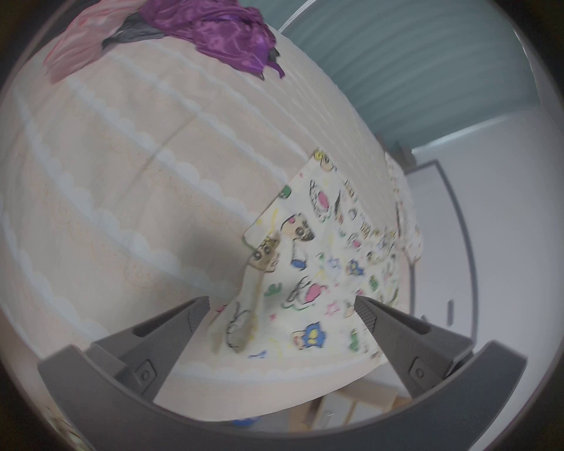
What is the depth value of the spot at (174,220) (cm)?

Roughly 11.1 centimetres.

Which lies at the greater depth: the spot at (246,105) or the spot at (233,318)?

My answer is the spot at (246,105).

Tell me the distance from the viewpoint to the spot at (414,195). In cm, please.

I'd estimate 101.5 centimetres.

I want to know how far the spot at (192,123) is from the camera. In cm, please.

13.5 centimetres, roughly.

